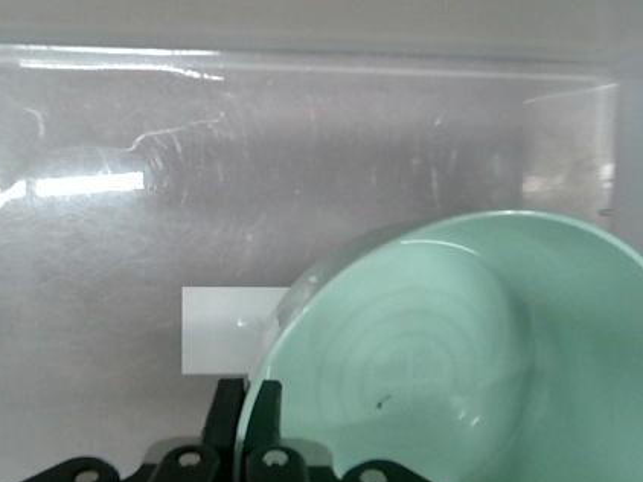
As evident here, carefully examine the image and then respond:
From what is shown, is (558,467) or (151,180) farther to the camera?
(151,180)

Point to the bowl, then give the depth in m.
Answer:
[508, 391], 0.191 m

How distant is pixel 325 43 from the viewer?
0.214 metres

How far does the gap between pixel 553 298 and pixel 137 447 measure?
167 mm

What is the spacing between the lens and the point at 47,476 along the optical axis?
11.0cm

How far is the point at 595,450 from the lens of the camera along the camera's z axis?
0.563 ft

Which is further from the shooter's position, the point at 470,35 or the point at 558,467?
the point at 470,35

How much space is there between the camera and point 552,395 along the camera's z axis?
185mm

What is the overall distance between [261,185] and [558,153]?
12.2 cm

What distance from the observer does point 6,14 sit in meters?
0.178

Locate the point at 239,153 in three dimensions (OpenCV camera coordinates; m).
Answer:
(-0.032, -0.034, 0.228)

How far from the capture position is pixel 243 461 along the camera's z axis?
135 mm

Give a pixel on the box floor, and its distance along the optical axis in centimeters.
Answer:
(66,299), 22.5 centimeters

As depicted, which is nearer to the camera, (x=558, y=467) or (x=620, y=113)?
(x=558, y=467)

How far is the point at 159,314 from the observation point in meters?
0.231

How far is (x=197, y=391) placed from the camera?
23.7cm

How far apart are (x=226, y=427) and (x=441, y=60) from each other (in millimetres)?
165

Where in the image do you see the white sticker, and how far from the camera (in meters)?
(226, 330), 0.235 meters

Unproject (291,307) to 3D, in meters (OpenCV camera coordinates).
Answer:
(-0.008, 0.017, 0.154)

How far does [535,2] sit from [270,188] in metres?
0.113
